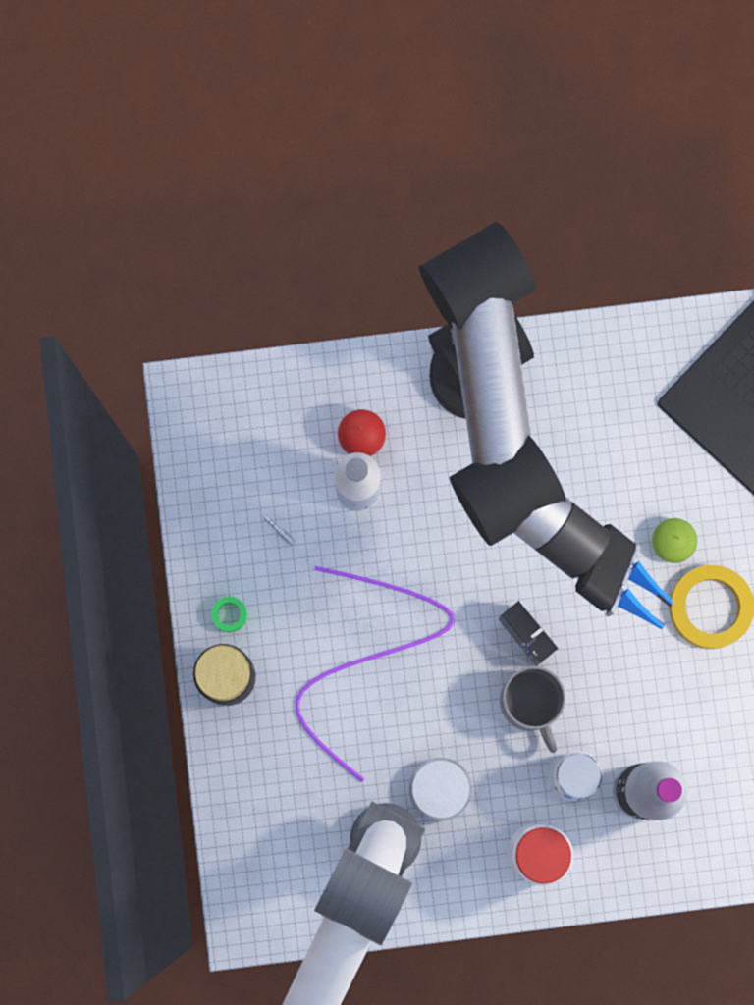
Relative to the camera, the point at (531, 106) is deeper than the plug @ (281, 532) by 94 cm.
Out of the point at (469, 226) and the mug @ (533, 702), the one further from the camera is the point at (469, 226).
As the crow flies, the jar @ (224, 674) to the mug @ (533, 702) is 43 cm.
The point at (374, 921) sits 219 cm from the camera.
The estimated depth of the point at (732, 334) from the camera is 296 cm.
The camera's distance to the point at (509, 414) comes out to 248 cm.
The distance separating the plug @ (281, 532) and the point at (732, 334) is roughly 70 cm.
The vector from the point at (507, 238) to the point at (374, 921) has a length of 82 cm.
